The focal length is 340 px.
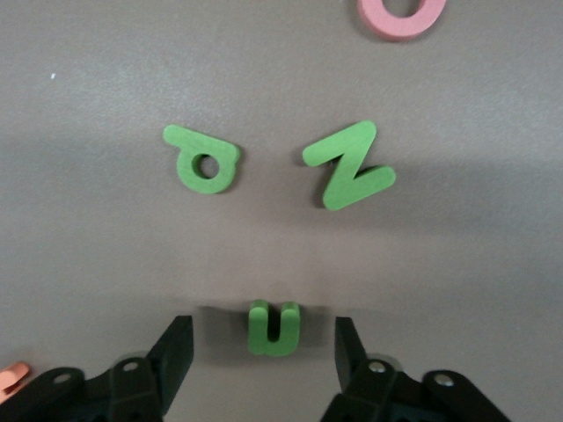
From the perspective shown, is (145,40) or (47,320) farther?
(47,320)

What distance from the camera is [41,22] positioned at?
0.468ft

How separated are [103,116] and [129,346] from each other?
0.112m

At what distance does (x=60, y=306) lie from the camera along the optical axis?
0.551ft

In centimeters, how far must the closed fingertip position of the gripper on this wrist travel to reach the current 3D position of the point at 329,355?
3.4

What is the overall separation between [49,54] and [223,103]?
77 mm

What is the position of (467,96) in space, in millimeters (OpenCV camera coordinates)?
(77, -50, 142)

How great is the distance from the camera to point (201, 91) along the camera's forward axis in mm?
146

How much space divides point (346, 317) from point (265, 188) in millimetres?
68

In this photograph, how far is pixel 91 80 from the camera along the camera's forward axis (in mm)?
146

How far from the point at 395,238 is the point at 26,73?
0.583 feet

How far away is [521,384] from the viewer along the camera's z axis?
0.166m

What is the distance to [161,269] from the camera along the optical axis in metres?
0.162

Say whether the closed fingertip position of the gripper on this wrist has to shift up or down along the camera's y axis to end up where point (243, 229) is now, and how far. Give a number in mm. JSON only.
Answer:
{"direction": "up", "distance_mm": 55}

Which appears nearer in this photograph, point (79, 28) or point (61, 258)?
point (79, 28)

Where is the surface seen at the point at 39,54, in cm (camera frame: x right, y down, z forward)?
(-10.5, -6.9, 14.5)

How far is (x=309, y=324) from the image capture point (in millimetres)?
165

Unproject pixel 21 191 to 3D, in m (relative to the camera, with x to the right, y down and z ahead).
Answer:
(-0.122, -0.011, 0.157)

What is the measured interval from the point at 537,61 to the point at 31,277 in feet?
0.811

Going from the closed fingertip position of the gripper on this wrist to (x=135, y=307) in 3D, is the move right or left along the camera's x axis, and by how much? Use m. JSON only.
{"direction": "left", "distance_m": 0.063}

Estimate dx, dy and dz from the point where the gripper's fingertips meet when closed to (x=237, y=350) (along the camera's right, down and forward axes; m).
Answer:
(-0.013, 0.005, 0.005)

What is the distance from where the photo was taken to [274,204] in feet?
0.505

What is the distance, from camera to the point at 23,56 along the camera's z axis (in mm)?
146

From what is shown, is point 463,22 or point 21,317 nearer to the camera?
point 463,22

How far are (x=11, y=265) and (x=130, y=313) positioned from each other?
0.203 ft
